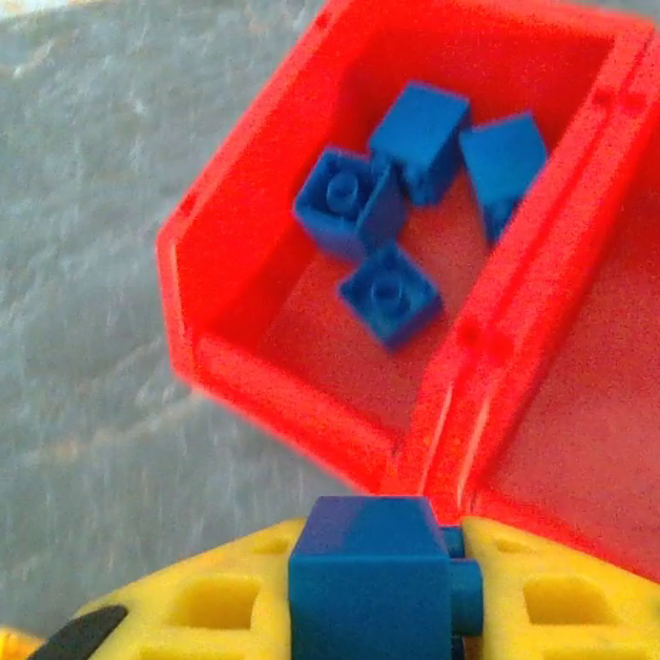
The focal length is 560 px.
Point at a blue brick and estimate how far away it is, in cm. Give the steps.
Position in the image: (365, 592)
Edge pixels: (288, 590), (481, 590)
Size in the image = 481 − 288 = 193 px
Real size ≈ 2.4 cm
Distance from the camera = focal length × real size / size in the image = 560 × 2.4 / 193 = 7.0 cm
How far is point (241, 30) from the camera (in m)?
0.34
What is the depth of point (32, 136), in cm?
35.2
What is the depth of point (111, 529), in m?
0.25
